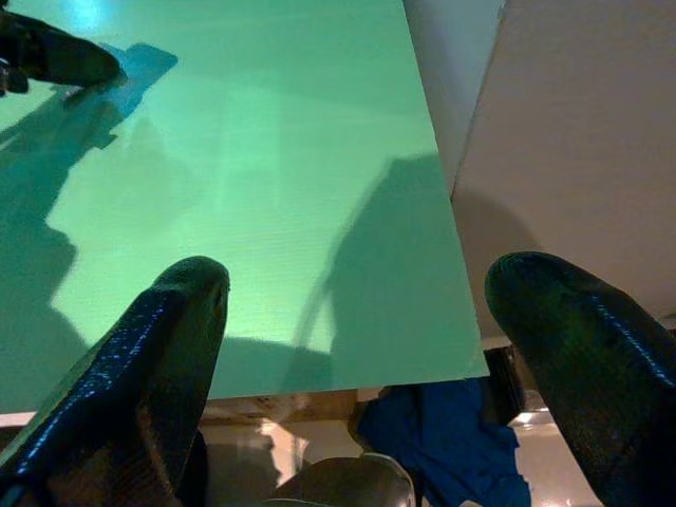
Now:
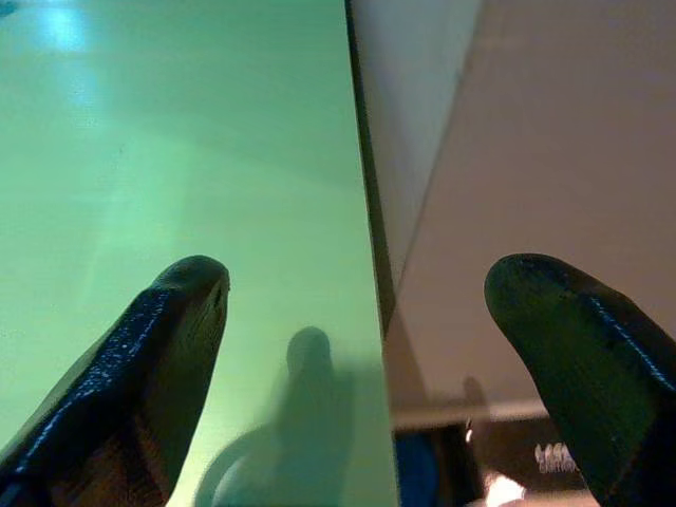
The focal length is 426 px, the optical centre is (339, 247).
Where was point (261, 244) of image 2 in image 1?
[345, 162]
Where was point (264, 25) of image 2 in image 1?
out of view
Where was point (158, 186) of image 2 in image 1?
[258, 124]
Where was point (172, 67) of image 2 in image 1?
[250, 27]
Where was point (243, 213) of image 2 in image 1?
[328, 140]
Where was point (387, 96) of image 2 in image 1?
[435, 37]
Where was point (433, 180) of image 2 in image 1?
[479, 103]
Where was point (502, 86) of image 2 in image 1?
[536, 16]
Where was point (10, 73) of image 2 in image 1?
[122, 44]
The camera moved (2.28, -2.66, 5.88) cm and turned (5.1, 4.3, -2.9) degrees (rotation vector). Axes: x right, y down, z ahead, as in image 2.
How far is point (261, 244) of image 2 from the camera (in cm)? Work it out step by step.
In image 1: (345, 162)
Lens distortion: small
Without the rotation = (345, 162) rotated by (-5.1, -4.3, 2.9) degrees = (316, 200)
Shift in x = 316 - 261 = 55 px
Pixels from centre = 316 - 339 = -23 px
Depth = (focal length * move right - pixels from centre * move ahead) / shift = (426 * 2.28 - (-23) * 5.88) / 55 = (971.28 - (-135.24)) / 55 = 1106.52 / 55 = 20.1 cm
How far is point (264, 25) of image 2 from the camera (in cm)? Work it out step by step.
In image 1: out of view, so can't triangulate
Depth by eye ~ 29.3 cm
